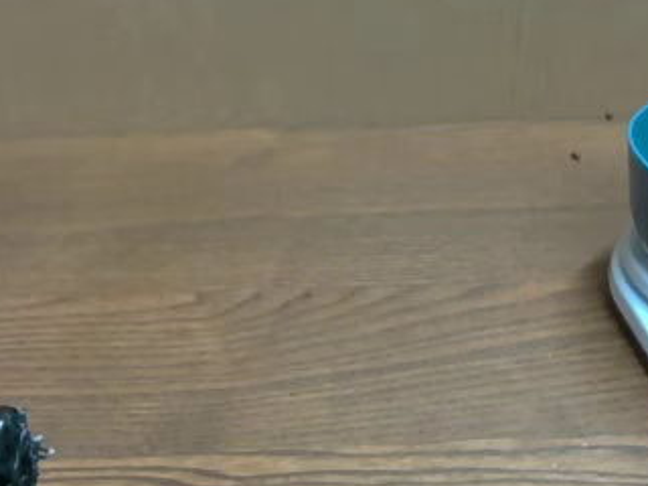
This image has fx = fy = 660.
<question>What is the distance between the camera and the point at x=604, y=472?</question>
<answer>282 millimetres</answer>
<question>Which one is more in the foreground, the point at x=387, y=213 or the point at x=320, y=438?</question>
<answer>the point at x=320, y=438</answer>
<question>the depth at the point at x=128, y=215?</question>
<answer>490 millimetres</answer>
<question>Camera distance of the point at x=298, y=9?</question>
<answer>559 millimetres</answer>
<question>Which one is less deep in the scene, the point at x=298, y=474 or the point at x=296, y=207?</question>
<answer>the point at x=298, y=474</answer>
